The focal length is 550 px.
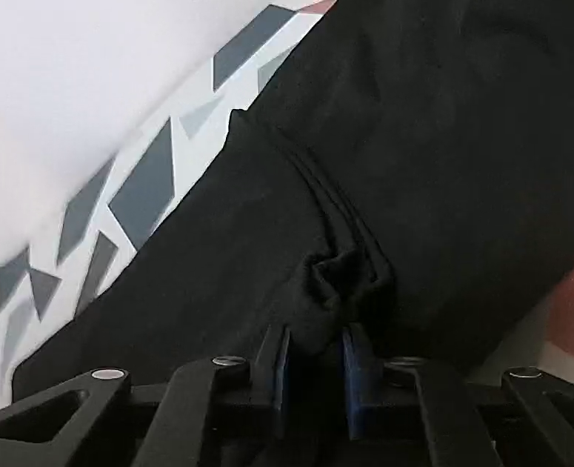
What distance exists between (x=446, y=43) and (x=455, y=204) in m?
0.102

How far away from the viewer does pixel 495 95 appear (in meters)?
0.198

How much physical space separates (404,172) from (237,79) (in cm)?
29.5

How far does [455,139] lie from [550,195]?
0.047m

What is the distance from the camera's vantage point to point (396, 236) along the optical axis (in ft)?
0.679

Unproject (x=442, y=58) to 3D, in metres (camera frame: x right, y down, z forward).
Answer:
(0.074, -0.083, 0.247)

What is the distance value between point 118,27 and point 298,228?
389 millimetres

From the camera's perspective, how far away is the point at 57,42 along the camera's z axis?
519mm

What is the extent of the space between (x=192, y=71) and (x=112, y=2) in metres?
0.115

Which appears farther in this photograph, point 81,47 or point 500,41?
point 81,47

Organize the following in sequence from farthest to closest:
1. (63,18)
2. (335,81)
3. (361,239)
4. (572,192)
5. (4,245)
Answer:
(4,245)
(63,18)
(335,81)
(361,239)
(572,192)

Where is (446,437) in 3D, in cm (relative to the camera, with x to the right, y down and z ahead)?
(2.2, 2.8, 7.1)

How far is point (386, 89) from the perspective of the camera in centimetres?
26.0

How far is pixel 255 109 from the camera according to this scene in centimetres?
34.9

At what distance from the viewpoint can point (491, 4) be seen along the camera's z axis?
233mm

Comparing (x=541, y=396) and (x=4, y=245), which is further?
(x=4, y=245)

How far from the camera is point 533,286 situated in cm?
17.2

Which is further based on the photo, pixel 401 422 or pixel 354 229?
pixel 354 229

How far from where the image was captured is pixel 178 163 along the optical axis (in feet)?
1.544

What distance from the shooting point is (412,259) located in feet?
0.646

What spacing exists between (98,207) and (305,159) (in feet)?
1.178

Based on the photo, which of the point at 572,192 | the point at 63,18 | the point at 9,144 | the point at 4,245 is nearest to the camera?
the point at 572,192

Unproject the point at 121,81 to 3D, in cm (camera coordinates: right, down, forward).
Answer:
(-18.0, -16.1, 56.2)
